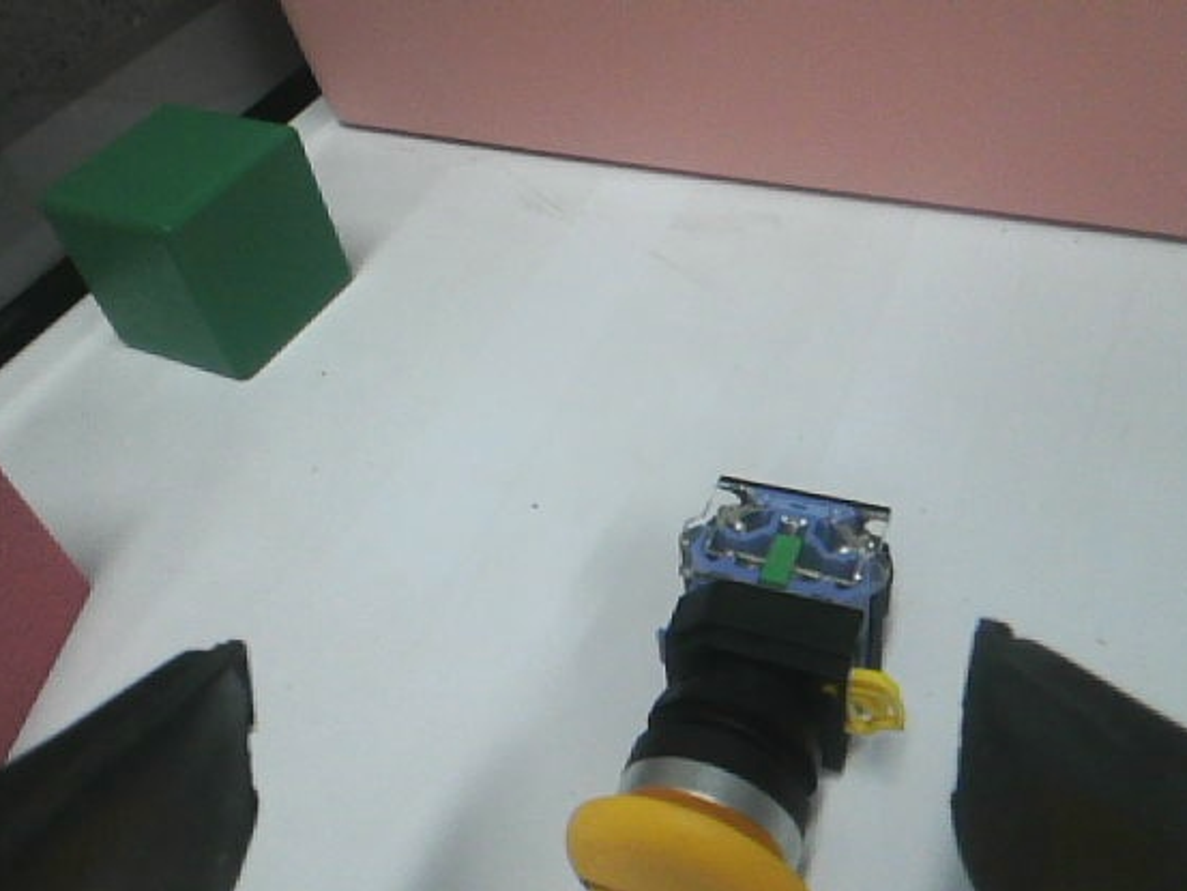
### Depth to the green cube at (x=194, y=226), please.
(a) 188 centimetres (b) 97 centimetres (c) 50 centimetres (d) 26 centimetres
(d) 26 centimetres

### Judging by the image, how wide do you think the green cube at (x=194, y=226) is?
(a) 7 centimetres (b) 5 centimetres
(a) 7 centimetres

